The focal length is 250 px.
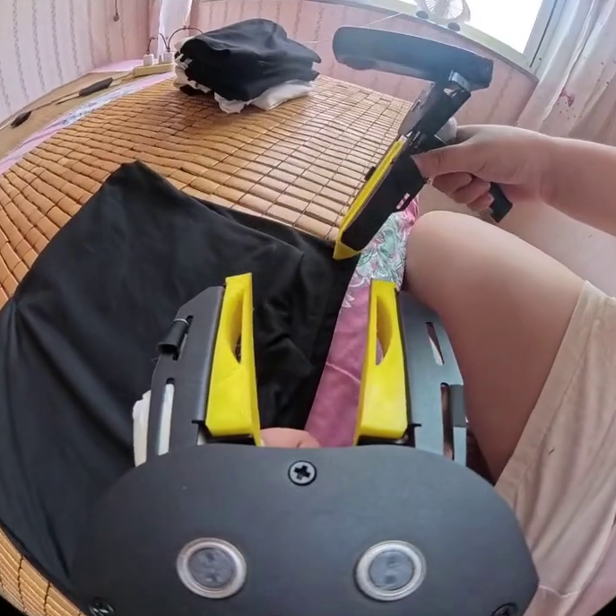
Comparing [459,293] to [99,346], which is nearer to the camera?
[99,346]

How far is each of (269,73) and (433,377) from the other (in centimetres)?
63.2

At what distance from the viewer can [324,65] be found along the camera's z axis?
1.09m

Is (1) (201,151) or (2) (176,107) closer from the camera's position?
(1) (201,151)

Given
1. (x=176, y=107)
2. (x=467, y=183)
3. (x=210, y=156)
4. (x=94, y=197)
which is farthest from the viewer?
(x=176, y=107)

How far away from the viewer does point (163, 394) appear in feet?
0.23

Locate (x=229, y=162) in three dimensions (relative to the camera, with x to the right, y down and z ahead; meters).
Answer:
(-0.126, -0.225, 0.346)

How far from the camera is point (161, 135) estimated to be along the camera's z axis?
1.243 ft

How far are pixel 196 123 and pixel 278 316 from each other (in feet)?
1.59

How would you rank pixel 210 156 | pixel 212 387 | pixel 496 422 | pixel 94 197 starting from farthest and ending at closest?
pixel 210 156 → pixel 94 197 → pixel 496 422 → pixel 212 387

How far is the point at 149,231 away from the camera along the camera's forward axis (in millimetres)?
245

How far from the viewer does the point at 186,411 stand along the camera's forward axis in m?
0.07

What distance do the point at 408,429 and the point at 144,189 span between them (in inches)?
14.05

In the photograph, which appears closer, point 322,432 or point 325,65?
point 322,432

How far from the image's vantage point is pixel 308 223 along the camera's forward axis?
0.972 ft

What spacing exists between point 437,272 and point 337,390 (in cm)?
19.1

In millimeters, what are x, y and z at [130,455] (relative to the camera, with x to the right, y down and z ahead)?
(-137, 119, 153)

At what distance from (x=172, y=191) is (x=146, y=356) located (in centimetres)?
19.5

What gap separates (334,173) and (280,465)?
0.40 metres

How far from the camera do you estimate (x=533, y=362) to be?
0.17 metres

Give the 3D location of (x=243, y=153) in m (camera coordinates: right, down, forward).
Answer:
(-0.110, -0.252, 0.362)

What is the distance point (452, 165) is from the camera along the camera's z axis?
0.497 feet

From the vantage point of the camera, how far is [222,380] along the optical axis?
0.243 feet
